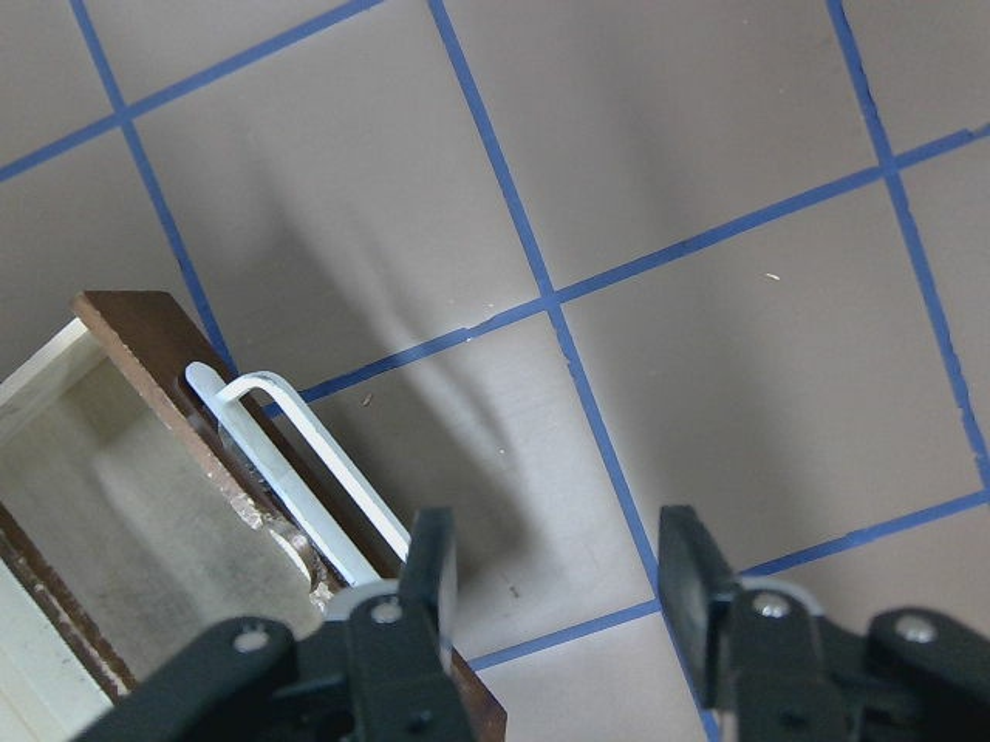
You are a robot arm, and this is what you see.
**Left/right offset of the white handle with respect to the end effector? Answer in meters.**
Probably 0.160 meters left.

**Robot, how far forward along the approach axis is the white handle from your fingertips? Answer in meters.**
About 0.202 meters along the axis.

